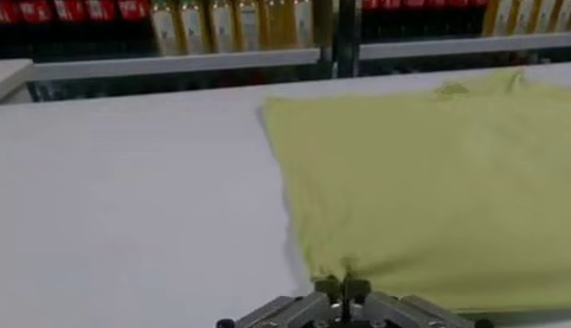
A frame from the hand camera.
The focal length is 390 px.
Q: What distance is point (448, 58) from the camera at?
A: About 53.8 in.
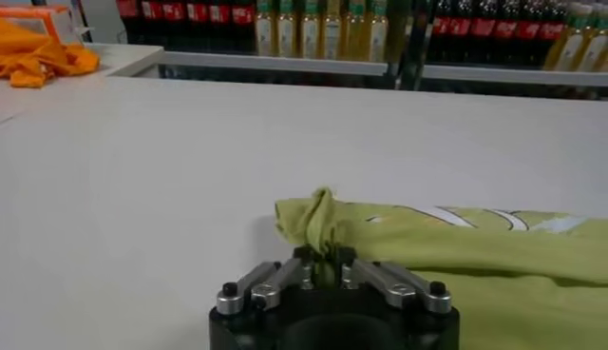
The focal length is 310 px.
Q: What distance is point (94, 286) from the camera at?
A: About 8.2 in.
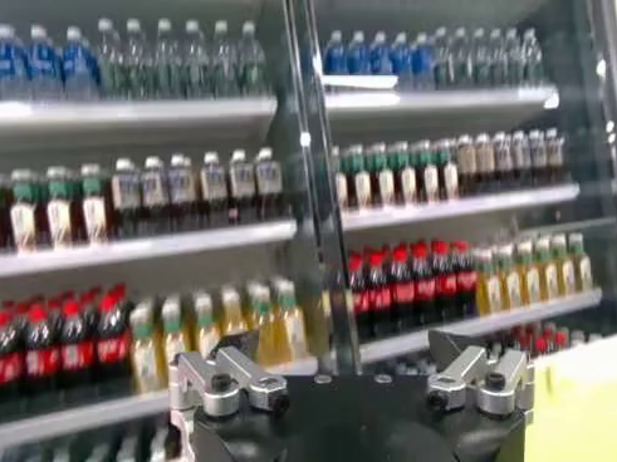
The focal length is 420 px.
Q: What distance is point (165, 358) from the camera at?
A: About 38.6 in.
